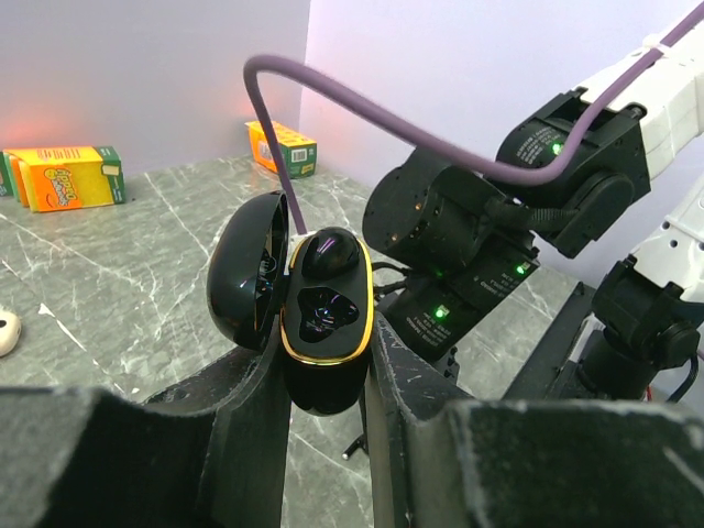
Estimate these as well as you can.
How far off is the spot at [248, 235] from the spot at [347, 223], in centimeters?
Just about 63.3 cm.
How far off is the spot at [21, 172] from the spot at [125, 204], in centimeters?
Just about 13.7 cm.
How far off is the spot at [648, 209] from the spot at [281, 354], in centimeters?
Just about 70.6 cm.
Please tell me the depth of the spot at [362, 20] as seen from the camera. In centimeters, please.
It's about 81.3 cm away.
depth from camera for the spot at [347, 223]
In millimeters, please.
Close to 732 mm.
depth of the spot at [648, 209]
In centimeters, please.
I'd estimate 63.2 cm.
